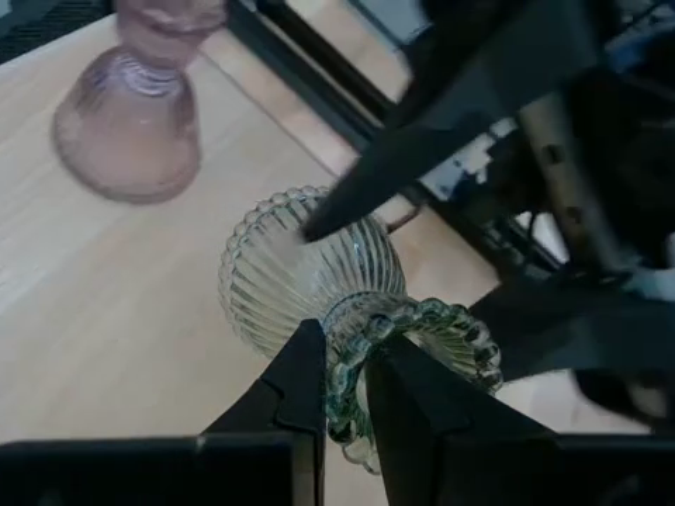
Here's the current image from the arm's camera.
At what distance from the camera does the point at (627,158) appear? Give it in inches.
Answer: 5.4 in
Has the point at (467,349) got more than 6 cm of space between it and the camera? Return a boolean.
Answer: true
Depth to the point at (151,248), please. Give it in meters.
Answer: 0.203 m
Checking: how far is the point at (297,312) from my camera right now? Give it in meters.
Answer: 0.127 m
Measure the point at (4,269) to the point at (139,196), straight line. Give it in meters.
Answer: 0.064 m
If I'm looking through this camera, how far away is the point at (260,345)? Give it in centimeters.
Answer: 13.5 cm
